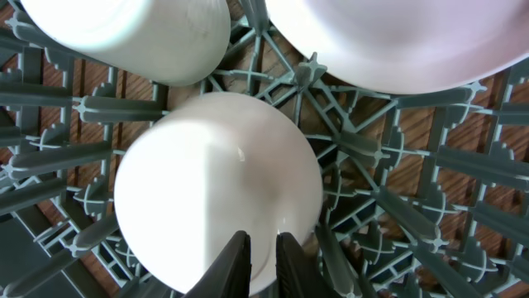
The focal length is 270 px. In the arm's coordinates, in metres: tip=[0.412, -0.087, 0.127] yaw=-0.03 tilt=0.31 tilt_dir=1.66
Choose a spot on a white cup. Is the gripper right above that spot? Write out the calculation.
White cup: at (124, 33)
Spot straight below the gripper: (268, 174)
Offset right in the image ≈ -0.053 m
Offset up in the image ≈ 0.076 m
Image right, in the arm's axes = (cos(yaw), sin(yaw)) = (cos(-0.03), sin(-0.03)) = (1.000, -0.030)
Image up, in the arm's axes = (-sin(yaw), cos(yaw)) = (0.030, 1.000)
Move = offset right · image right + offset up · image up = -0.053 · (1.000, -0.030) + 0.076 · (0.030, 1.000) = (-0.051, 0.078) m
New position = tip + move = (0.412, -0.087) + (-0.051, 0.078) = (0.361, -0.009) m
Distance to move = √((-0.051)² + 0.078²) = 0.093 m
Lined up (within 0.02 m)? 0.093 ≥ 0.02, so no
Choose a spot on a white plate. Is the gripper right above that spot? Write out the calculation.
White plate: at (388, 41)
Spot straight below the gripper: (268, 174)
Offset right in the image ≈ 0.085 m
Offset up in the image ≈ 0.098 m
Image right, in the arm's axes = (cos(yaw), sin(yaw)) = (cos(-0.03), sin(-0.03)) = (1.000, -0.030)
Image up, in the arm's axes = (-sin(yaw), cos(yaw)) = (0.030, 1.000)
Move = offset right · image right + offset up · image up = 0.085 · (1.000, -0.030) + 0.098 · (0.030, 1.000) = (0.088, 0.095) m
New position = tip + move = (0.412, -0.087) + (0.088, 0.095) = (0.500, 0.008) m
Distance to move = √(0.088² + 0.095²) = 0.129 m
Lined up (within 0.02 m)? 0.129 ≥ 0.02, so no
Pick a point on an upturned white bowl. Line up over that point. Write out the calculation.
Upturned white bowl: at (215, 181)
Spot straight below the gripper: (268, 174)
Offset right in the image ≈ -0.020 m
Offset up in the image ≈ 0.018 m (as if seen from straight overhead; perspective puts the point's pixel below the landing spot)
Image right, in the arm's axes = (cos(yaw), sin(yaw)) = (cos(-0.03), sin(-0.03)) = (1.000, -0.030)
Image up, in the arm's axes = (-sin(yaw), cos(yaw)) = (0.030, 1.000)
Move = offset right · image right + offset up · image up = -0.020 · (1.000, -0.030) + 0.018 · (0.030, 1.000) = (-0.019, 0.019) m
New position = tip + move = (0.412, -0.087) + (-0.019, 0.019) = (0.393, -0.068) m
Distance to move = √((-0.019)² + 0.019²) = 0.027 m
Lined up to begin with (within 0.02 m)? 0.027 ≥ 0.02, so no
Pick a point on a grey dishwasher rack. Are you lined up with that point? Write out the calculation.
Grey dishwasher rack: at (463, 207)
Spot straight below the gripper: (268, 174)
Offset right in the image ≈ 0.152 m
Offset up in the image ≈ -0.024 m
Image right, in the arm's axes = (cos(yaw), sin(yaw)) = (cos(-0.03), sin(-0.03)) = (1.000, -0.030)
Image up, in the arm's axes = (-sin(yaw), cos(yaw)) = (0.030, 1.000)
Move = offset right · image right + offset up · image up = 0.152 · (1.000, -0.030) + (-0.024) · (0.030, 1.000) = (0.151, -0.029) m
New position = tip + move = (0.412, -0.087) + (0.151, -0.029) = (0.563, -0.116) m
Distance to move = √(0.151² + (-0.029)²) = 0.154 m
Lined up (within 0.02 m)? 0.154 ≥ 0.02, so no
